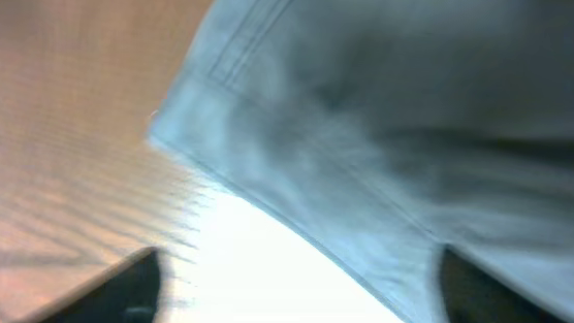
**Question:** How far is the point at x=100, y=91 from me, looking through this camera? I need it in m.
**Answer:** about 0.16 m

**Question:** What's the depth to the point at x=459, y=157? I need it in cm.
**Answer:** about 12 cm

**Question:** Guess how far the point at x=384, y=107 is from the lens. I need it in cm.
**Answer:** about 13 cm

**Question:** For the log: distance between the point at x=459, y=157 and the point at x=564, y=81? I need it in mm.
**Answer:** about 42 mm

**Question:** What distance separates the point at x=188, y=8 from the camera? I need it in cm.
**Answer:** about 14 cm

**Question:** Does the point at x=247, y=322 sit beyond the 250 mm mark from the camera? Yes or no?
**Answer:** no

